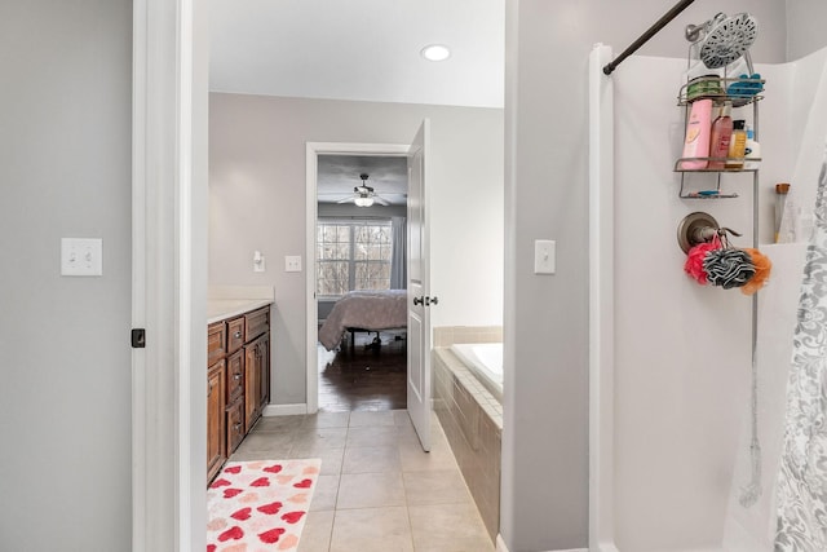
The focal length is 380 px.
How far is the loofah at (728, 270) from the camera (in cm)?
110.0
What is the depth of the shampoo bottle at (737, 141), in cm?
119.1
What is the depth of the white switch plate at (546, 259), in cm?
138.2
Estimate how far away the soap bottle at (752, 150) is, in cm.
120.5
